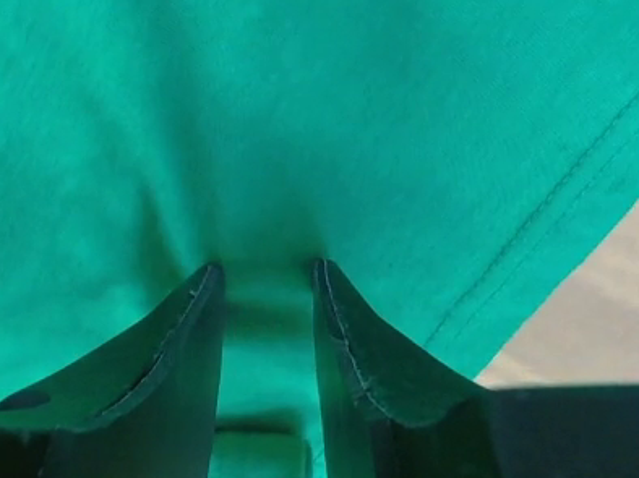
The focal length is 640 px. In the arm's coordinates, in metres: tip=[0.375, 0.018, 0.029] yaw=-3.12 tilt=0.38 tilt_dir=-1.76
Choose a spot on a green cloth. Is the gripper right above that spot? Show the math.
Green cloth: pixel (96, 46)
Spot straight below the gripper: (265, 266)
Offset right in the picture ≈ -0.031 m
Offset up in the picture ≈ 0.054 m
Picture right, in the arm's axes = (cos(yaw), sin(yaw)) = (cos(-3.12), sin(-3.12)) = (-1.000, -0.022)
Picture up, in the arm's axes = (-sin(yaw), cos(yaw)) = (0.022, -1.000)
Move = offset right · picture right + offset up · picture up = -0.031 · (-1.000, -0.022) + 0.054 · (0.022, -1.000) = (0.032, -0.053) m
New position = tip + move = (0.375, 0.018) + (0.032, -0.053) = (0.407, -0.035) m
Length of the move = √(0.032² + (-0.053)²) = 0.062 m
Lined up (within 0.02 m)? 0.062 ≥ 0.02, so no
